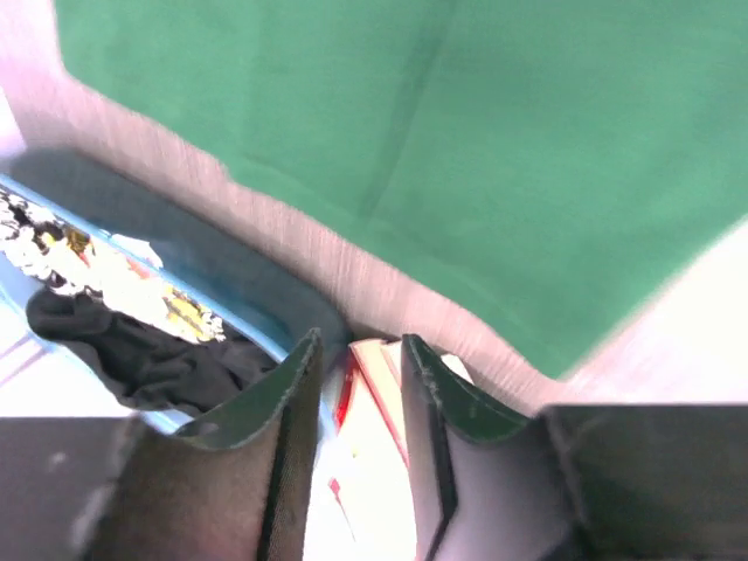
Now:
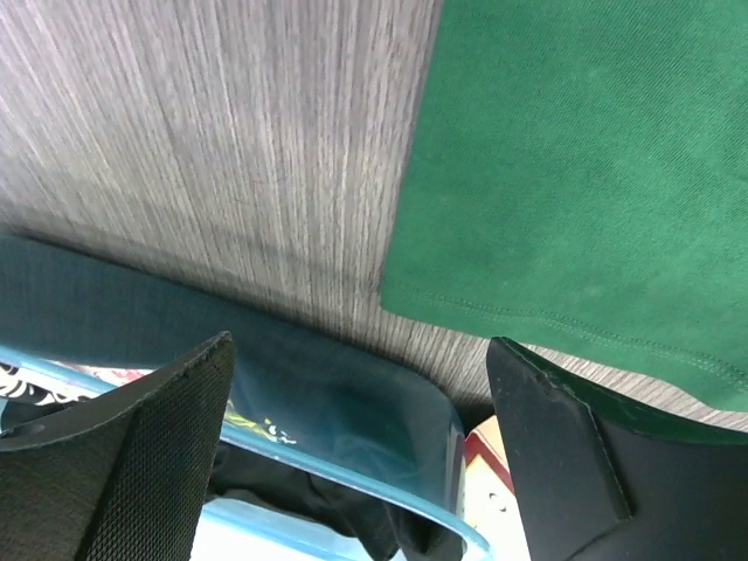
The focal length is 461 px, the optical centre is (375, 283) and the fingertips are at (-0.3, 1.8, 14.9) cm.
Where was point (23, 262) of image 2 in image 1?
[71, 167]
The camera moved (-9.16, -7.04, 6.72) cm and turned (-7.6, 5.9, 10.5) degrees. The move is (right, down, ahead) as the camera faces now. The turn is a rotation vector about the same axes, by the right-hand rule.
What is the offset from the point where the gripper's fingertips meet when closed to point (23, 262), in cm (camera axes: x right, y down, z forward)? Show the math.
Match in image 1: (71, 167)
Lens distortion: small
Corrected for the turn = (71, 167) rotated by (7.6, -5.9, -10.5) degrees = (-40, 157)
Shift in y = 157 - 262 = -105 px
Pixels from centre = 157 - 283 = -126 px
Depth = (focal length * move down - pixels from centre * move ahead) / shift = (461 * (-7.04) - (-126) * 6.72) / (-105) = (-3245.44 - (-846.72)) / (-105) = -2398.72 / (-105) = 22.8 cm
Right of the camera: about -17.6 cm
Down from the camera: about -1.1 cm
From the fingertips = (right, down, depth) - fingertips = (-17.6, -1.1, 22.8) - (-0.3, 1.8, 14.9) = (-17.3, -2.9, 7.9) cm
Between the fingers? no
